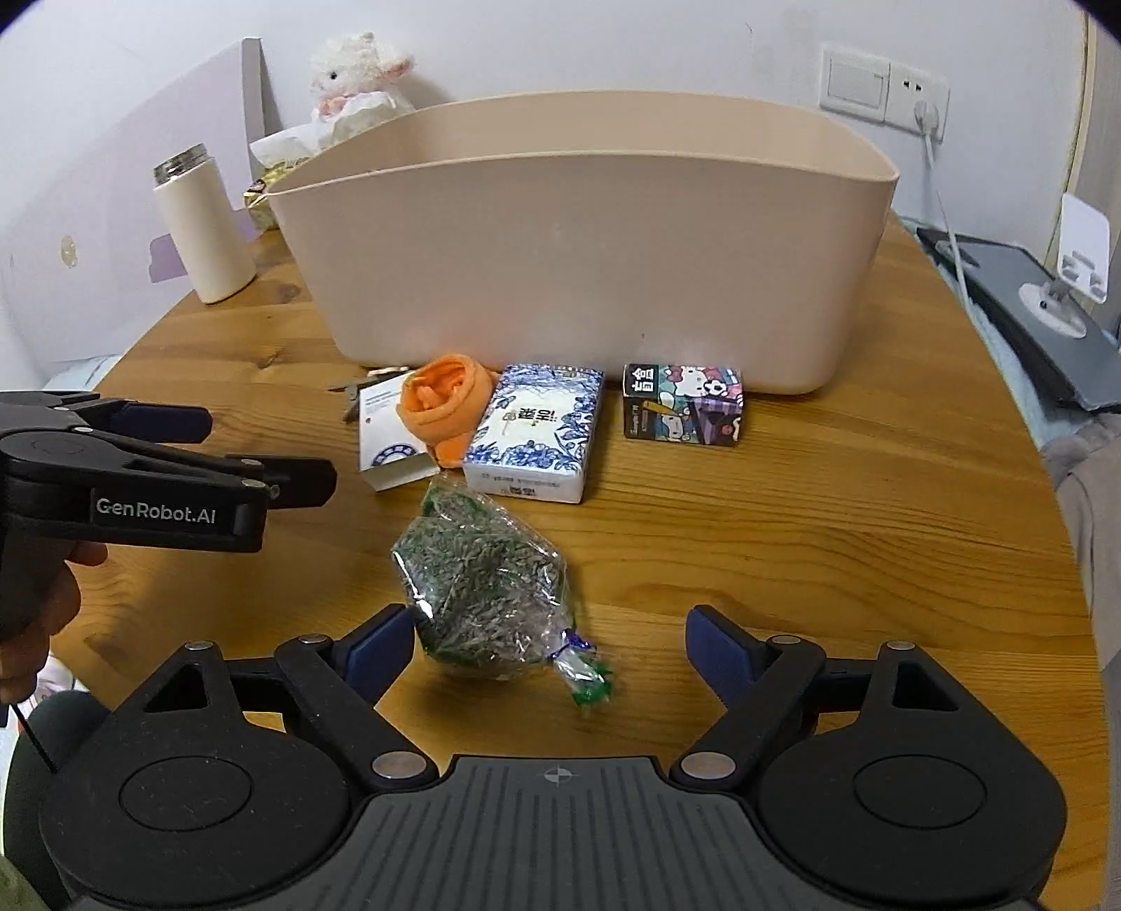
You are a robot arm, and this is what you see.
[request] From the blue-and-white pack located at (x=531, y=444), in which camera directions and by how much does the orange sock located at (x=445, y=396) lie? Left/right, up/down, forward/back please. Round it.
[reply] 0.04 m to the left / 0.03 m up / 0.03 m forward
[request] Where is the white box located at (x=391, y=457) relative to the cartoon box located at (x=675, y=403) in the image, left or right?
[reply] Left
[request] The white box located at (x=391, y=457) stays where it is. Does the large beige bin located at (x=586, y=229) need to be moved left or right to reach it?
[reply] Left
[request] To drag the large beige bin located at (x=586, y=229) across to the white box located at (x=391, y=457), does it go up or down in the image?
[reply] Down
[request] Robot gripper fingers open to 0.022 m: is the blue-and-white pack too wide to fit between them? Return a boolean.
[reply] True
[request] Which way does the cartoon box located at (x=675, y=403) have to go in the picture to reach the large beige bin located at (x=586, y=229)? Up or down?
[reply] Up
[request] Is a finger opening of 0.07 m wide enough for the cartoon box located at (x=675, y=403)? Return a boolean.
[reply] True
